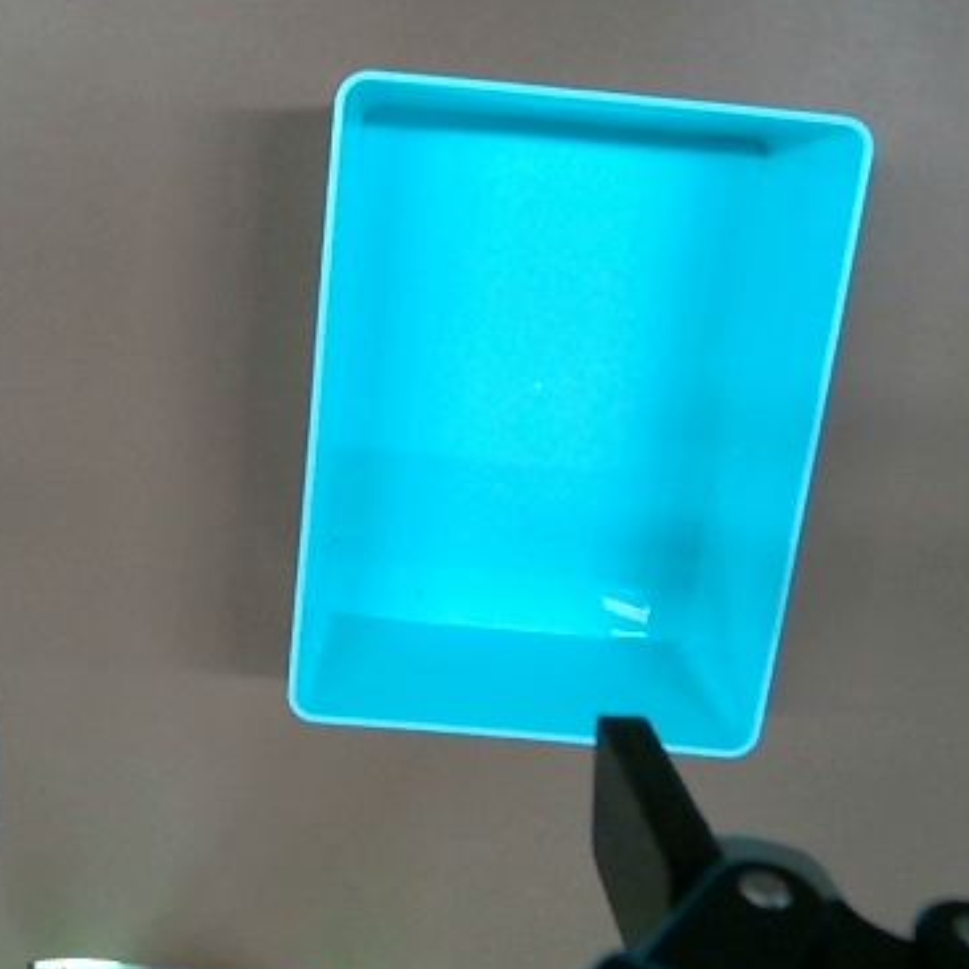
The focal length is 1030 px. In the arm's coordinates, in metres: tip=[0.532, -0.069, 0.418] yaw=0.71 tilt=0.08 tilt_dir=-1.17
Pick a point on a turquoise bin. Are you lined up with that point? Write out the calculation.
Turquoise bin: pixel (585, 288)
Going straight down, the gripper lands at: (360, 329)
Error right in the image ≈ 0.118 m
Error up in the image ≈ 0.021 m
Image right, in the arm's axes = (cos(yaw), sin(yaw)) = (cos(0.71), sin(0.71)) = (0.758, 0.652)
Image up, in the arm's axes = (-sin(yaw), cos(yaw)) = (-0.652, 0.758)
Move = error right * image right + error up * image up = 0.118 * (0.758, 0.652) + 0.021 * (-0.652, 0.758) = (0.076, 0.093) m
Goal = tip + move = (0.532, -0.069) + (0.076, 0.093) = (0.608, 0.024) m
Distance to move = sqrt(0.076^2 + 0.093^2) = 0.120 m
Lined up (within 0.02 m)? 0.120 >= 0.02, so no
